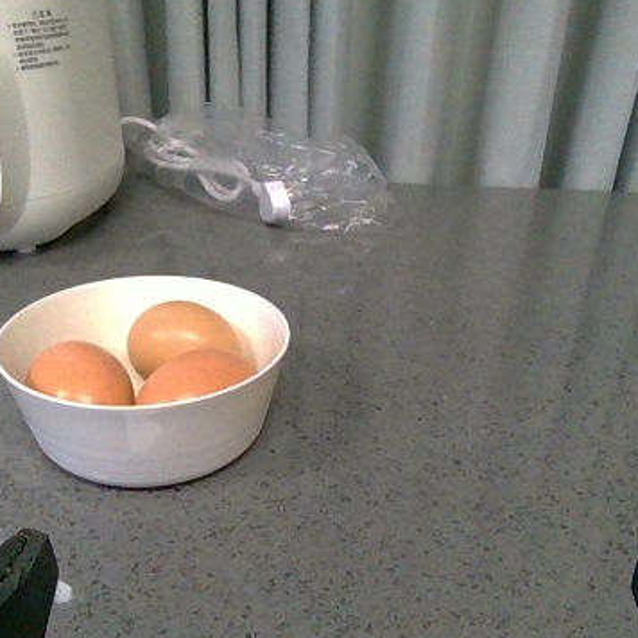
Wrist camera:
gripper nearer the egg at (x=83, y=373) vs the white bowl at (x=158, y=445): white bowl
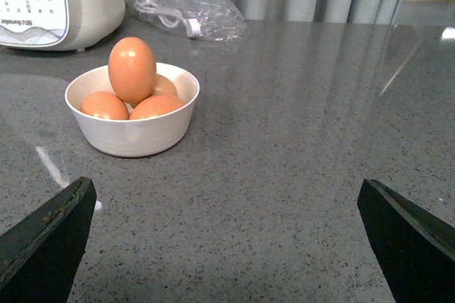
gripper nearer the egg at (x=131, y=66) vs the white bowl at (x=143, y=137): white bowl
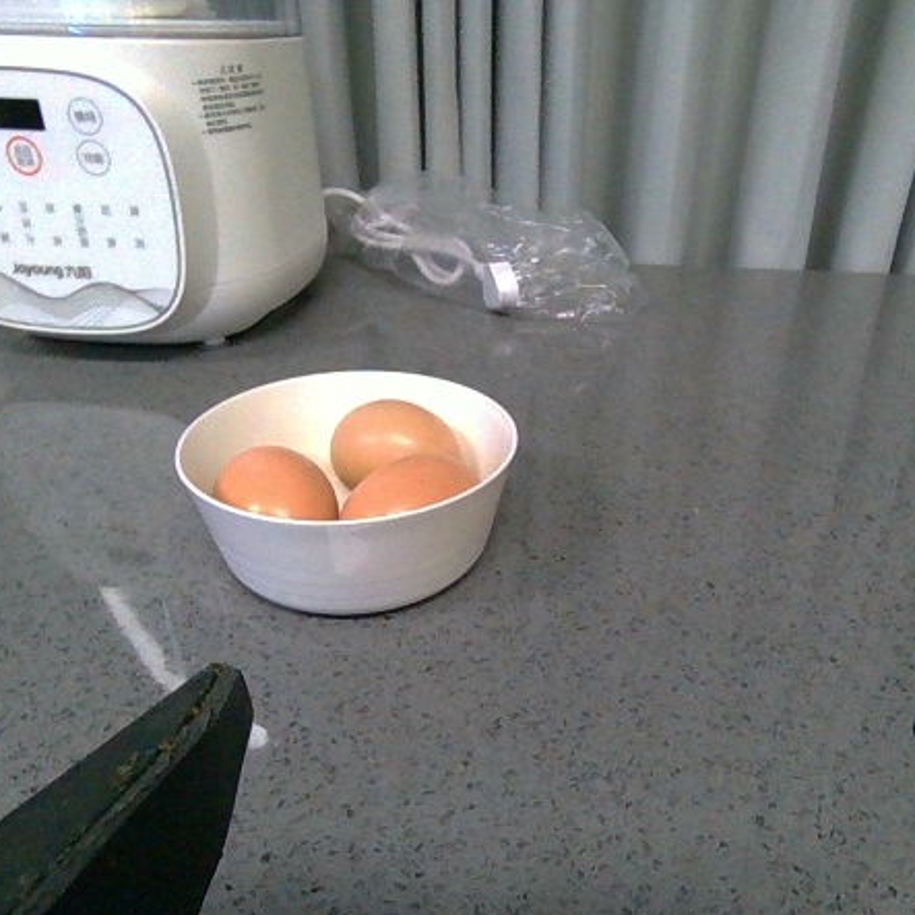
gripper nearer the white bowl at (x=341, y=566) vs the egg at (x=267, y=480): white bowl
